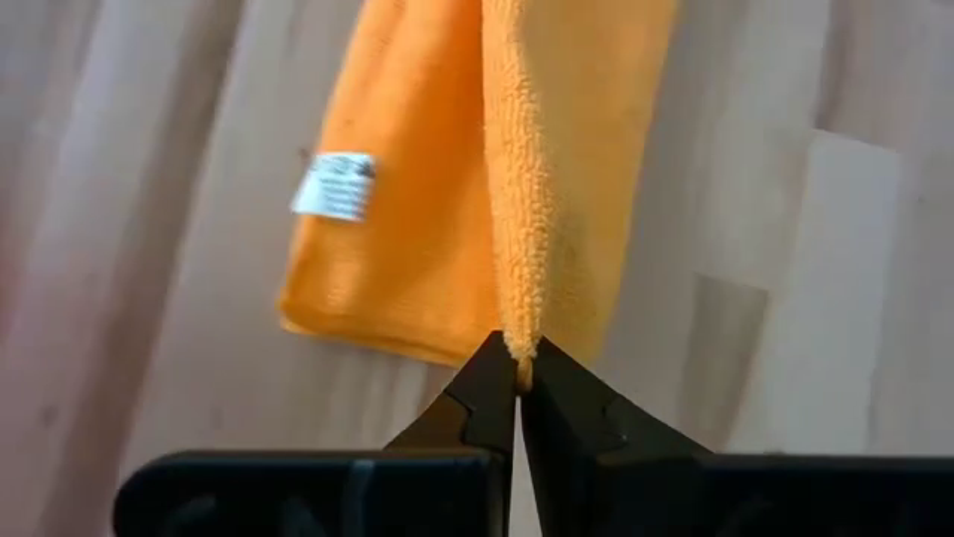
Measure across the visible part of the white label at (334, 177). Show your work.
Physical span ≈ 2.2 cm
Edge pixels: (329, 218), (338, 152)
Apparent span = √((338 - 329)² + (218 - 152)²) = 67 px
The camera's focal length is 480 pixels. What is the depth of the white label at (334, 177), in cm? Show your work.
Distance = focal length × physical span / apparent span = 480 × 2.2 / 67 = 15.8 cm
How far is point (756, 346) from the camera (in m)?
0.195
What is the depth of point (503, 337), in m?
0.099
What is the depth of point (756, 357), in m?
0.195
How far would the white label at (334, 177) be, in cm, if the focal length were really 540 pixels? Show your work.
Distance = focal length × physical span / apparent span = 540 × 2.2 / 67 = 17.7 cm
